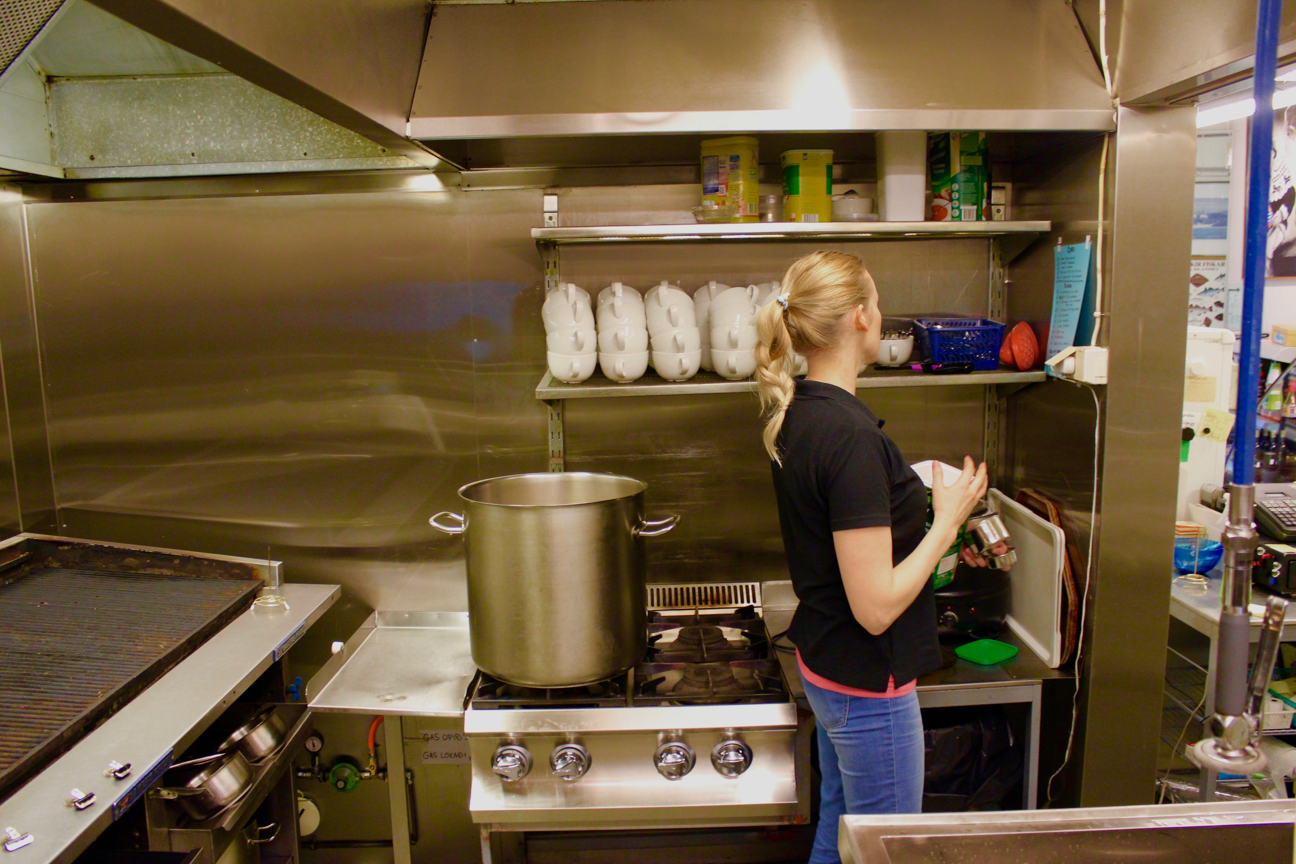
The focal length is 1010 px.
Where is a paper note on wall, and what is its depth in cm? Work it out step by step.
Location: (1072, 297)
Edges: (1064, 350), (1077, 244)
Apparent size = sqrt((1077 - 1064)^2 + (350 - 244)^2) = 107 px
True size: about 28.1 cm
Distance = focal length * true size / apparent size = 1010 * 28.1 / 107 = 265.2 cm
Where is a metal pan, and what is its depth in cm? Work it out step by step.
Location: (211, 784)
Edges: (165, 797), (249, 764)
Apparent size = sqrt((249 - 165)^2 + (797 - 764)^2) = 90 px
True size: about 21.2 cm
Distance = focal length * true size / apparent size = 1010 * 21.2 / 90 = 237.9 cm
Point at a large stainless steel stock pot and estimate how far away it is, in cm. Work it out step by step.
Location: (556, 575)
Edges: (546, 474), (567, 684)
Apparent size = sqrt((567 - 546)^2 + (684 - 474)^2) = 211 px
True size: about 50.5 cm
Distance = focal length * true size / apparent size = 1010 * 50.5 / 211 = 241.7 cm
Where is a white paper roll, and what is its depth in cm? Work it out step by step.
Location: (902, 175)
Edges: (901, 131), (902, 220)
Apparent size = sqrt((902 - 901)^2 + (220 - 131)^2) = 89 px
True size: about 24.2 cm
Distance = focal length * true size / apparent size = 1010 * 24.2 / 89 = 274.6 cm
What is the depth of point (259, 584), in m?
2.881
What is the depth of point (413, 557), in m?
3.162
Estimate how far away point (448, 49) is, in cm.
262.2
